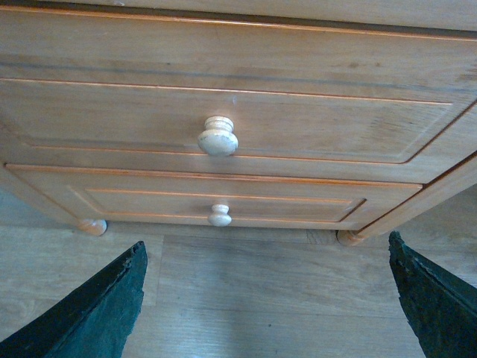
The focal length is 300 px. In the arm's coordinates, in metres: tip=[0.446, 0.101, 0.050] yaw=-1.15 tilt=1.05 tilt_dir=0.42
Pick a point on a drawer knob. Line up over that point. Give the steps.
Drawer knob: at (218, 141)
Spot straight below the gripper: (239, 328)
Offset right in the picture ≈ -0.020 m
Offset up in the picture ≈ 0.077 m
Picture right, in the arm's axes = (cos(yaw), sin(yaw)) = (cos(-1.15), sin(-1.15)) = (0.408, -0.913)
Picture up, in the arm's axes = (-sin(yaw), cos(yaw)) = (0.913, 0.408)
Move = offset right × picture right + offset up × picture up = -0.020 × (0.408, -0.913) + 0.077 × (0.913, 0.408) = (0.062, 0.050) m
New position = tip + move = (0.446, 0.101) + (0.062, 0.050) = (0.508, 0.151) m
Length of the move = √(0.062² + 0.050²) = 0.080 m
Already lined up (within 0.02 m)? 0.080 ≥ 0.02, so no
